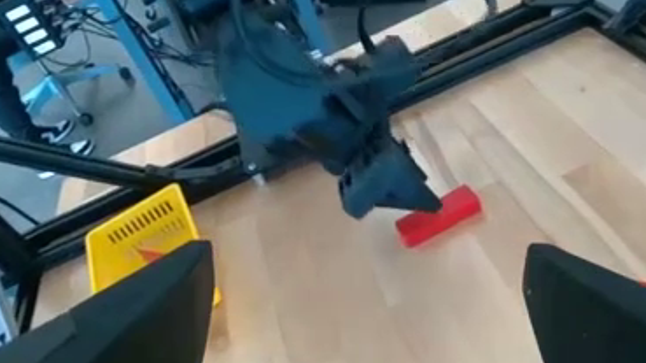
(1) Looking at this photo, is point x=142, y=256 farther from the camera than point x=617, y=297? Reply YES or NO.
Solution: YES
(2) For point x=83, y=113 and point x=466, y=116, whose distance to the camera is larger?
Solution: Point x=83, y=113
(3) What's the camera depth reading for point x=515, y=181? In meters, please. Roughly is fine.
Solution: 0.52 m
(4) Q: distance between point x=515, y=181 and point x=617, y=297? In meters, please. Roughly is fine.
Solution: 0.46 m
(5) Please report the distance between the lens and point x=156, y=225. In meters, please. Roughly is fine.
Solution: 0.61 m
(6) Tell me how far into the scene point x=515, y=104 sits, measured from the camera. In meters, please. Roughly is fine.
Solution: 0.59 m
